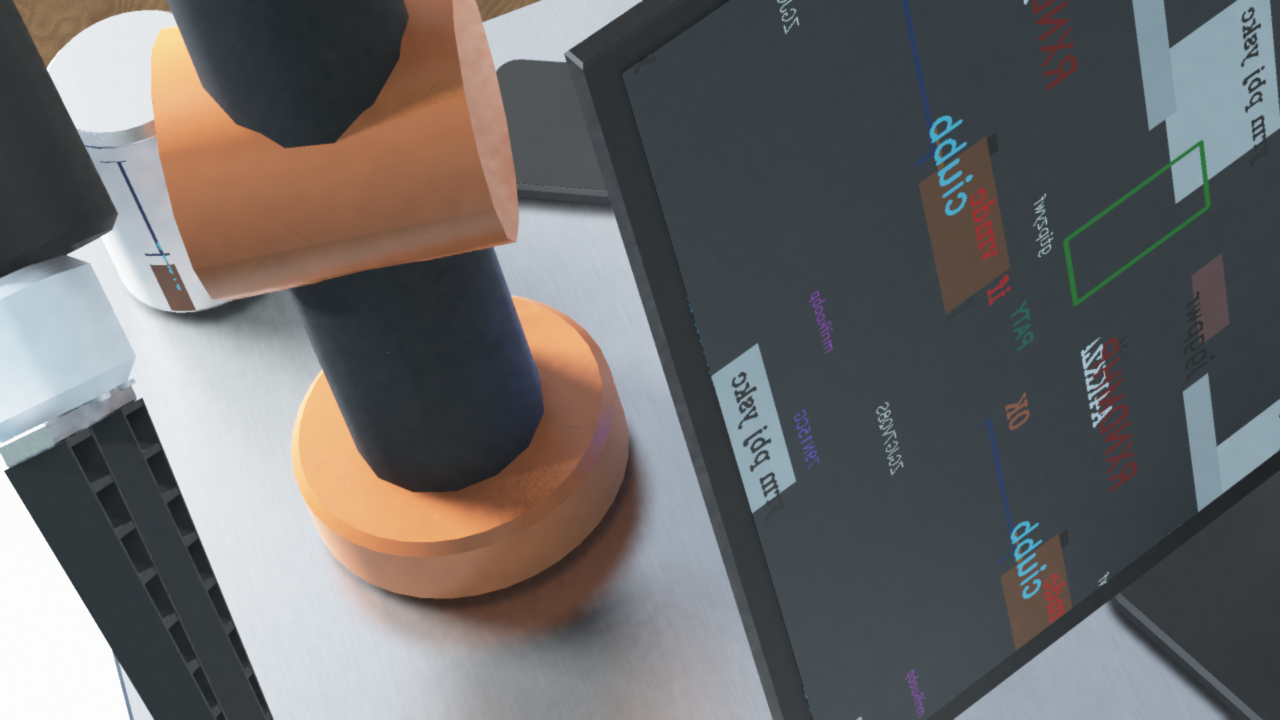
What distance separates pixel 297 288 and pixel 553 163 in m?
0.232

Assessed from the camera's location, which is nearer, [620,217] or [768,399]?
[620,217]

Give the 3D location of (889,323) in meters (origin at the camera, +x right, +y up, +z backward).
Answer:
(0.068, 0.010, -0.929)

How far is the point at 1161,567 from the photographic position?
1225mm

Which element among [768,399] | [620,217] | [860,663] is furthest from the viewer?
[860,663]

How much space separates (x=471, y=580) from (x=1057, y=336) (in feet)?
1.181

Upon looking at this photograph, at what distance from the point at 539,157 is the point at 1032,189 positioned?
508 millimetres

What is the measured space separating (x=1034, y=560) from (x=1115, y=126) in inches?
6.44

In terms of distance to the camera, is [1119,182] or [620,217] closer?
[620,217]

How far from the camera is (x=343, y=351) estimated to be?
48.20 inches

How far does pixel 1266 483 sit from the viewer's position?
1238 millimetres

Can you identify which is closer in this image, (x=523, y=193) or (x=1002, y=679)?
(x=1002, y=679)

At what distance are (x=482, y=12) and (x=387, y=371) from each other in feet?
2.503

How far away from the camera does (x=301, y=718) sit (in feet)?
4.173

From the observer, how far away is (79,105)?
134.4 cm

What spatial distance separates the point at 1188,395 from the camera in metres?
1.044

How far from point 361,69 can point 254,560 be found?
272 millimetres

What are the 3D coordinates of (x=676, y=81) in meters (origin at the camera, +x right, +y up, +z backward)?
(0.009, 0.067, -0.821)

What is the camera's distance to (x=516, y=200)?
1.210 metres

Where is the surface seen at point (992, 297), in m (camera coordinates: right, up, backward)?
(0.098, 0.017, -0.952)

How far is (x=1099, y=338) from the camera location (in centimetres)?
99.6

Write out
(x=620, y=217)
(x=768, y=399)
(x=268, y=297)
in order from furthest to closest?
(x=268, y=297), (x=768, y=399), (x=620, y=217)

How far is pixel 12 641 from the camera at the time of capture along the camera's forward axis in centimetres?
224.0
